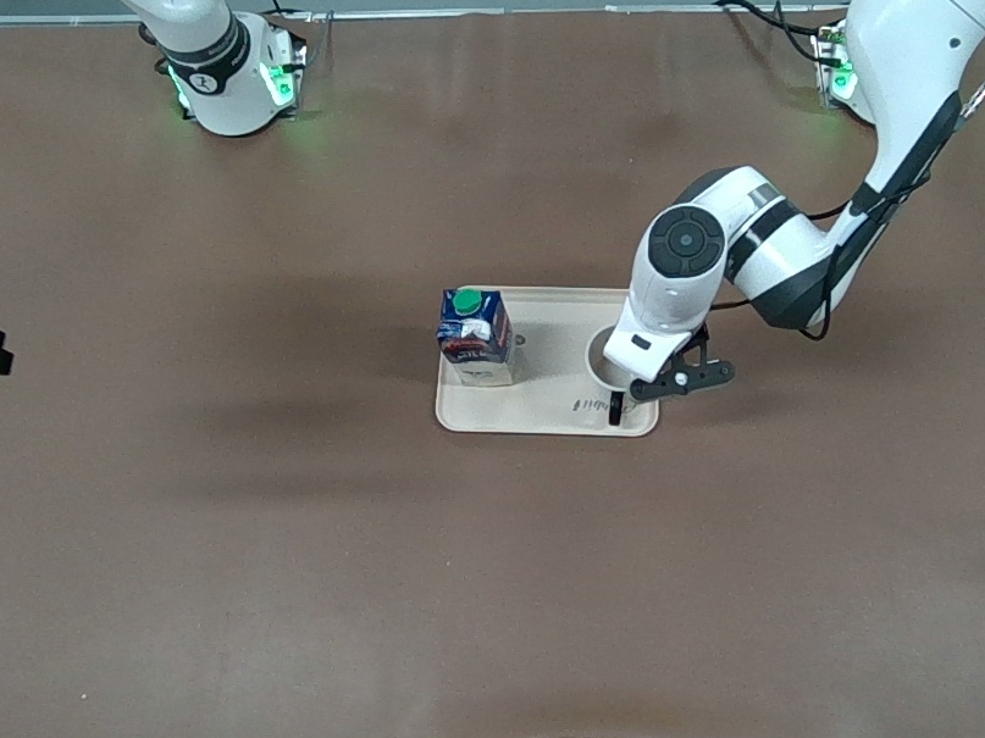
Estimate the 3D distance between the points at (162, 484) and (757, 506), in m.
0.799
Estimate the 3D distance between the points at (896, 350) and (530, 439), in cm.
53.0
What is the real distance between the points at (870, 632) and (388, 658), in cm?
60.2
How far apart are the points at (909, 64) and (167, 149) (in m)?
1.108
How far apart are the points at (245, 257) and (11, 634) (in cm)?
58.6
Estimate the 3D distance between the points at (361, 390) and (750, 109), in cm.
75.1
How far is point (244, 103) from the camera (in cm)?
123.5
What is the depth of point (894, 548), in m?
1.038
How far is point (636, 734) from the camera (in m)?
0.951
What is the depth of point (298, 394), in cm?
113.2
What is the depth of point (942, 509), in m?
1.052
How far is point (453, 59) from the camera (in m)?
1.320
